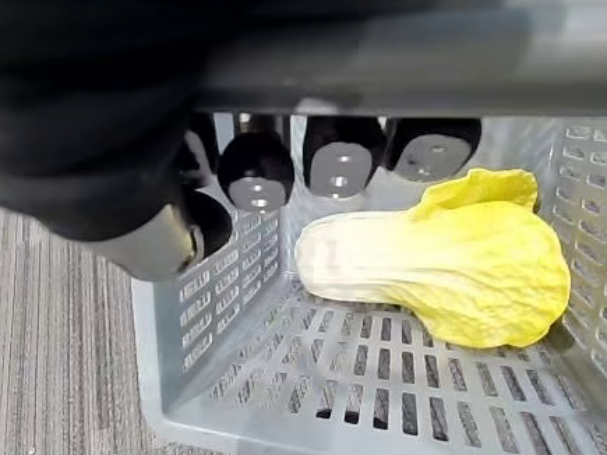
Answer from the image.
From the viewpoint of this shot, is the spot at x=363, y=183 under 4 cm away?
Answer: no
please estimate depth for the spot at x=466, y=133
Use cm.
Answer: approximately 8.1 cm
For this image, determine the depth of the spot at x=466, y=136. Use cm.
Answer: approximately 8.1 cm
